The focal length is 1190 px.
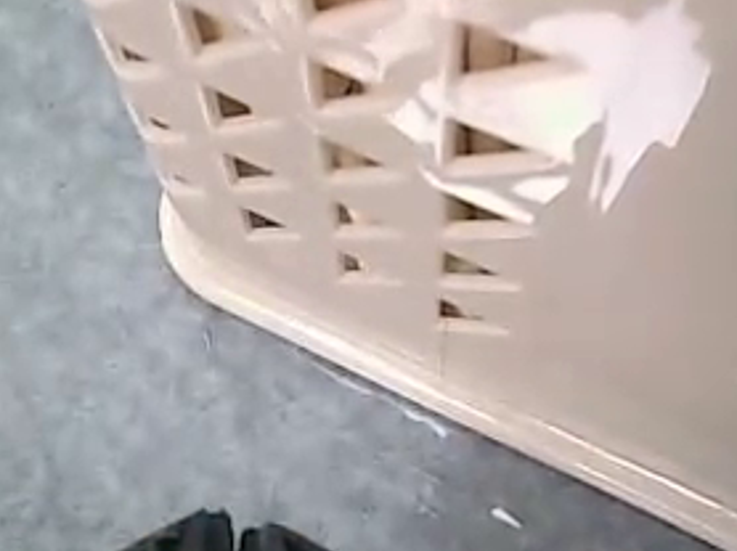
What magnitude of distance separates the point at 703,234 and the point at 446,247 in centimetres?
3.8

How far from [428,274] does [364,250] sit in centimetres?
1.0

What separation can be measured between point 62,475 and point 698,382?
103mm

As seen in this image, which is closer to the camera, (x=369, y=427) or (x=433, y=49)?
(x=433, y=49)

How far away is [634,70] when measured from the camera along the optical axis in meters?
0.098

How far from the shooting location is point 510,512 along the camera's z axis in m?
0.188

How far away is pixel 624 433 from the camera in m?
0.171

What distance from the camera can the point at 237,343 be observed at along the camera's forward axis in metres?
0.200

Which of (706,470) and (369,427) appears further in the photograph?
(369,427)

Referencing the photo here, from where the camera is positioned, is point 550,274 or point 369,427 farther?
point 369,427

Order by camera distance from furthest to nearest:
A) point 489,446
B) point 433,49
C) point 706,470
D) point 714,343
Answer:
point 489,446 > point 706,470 > point 714,343 > point 433,49

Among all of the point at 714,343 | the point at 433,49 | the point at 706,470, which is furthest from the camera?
the point at 706,470

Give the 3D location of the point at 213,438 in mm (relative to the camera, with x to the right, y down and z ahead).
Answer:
(-25, 27, 193)

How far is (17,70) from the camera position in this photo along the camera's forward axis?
223 mm

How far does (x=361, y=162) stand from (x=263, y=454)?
6.9 centimetres

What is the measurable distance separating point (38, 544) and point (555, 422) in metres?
0.084

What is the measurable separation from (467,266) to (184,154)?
0.043 meters

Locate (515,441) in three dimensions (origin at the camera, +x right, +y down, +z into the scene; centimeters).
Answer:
(2.3, 2.6, 18.8)

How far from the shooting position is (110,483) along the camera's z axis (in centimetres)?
19.1

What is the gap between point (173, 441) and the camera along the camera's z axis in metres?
0.193

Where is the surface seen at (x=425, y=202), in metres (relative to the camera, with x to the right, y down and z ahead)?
(0.007, -0.008, 0.138)

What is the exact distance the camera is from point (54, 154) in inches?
8.49

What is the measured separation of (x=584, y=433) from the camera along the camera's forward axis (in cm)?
17.9
